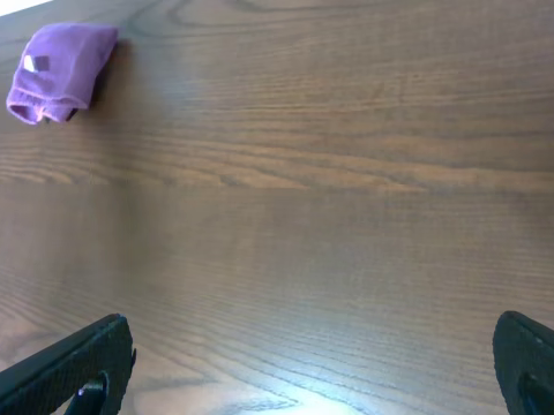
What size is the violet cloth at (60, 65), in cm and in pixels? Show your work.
Real span ≈ 15.5 cm
Edges: (36, 123), (79, 23)
Span in pixels = √((79 − 36)² + (123 − 23)²) = 109 px
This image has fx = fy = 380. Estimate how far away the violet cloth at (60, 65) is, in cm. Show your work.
Distance = focal length × real span ÷ span in pixels = 380 × 15.5 ÷ 109 = 54.0 cm
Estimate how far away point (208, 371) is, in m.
0.33
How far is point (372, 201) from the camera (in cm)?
31.8
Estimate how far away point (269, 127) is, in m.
0.38
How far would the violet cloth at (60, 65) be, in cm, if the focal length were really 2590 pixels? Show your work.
Distance = focal length × real span ÷ span in pixels = 2590 × 15.5 ÷ 109 = 368.3 cm
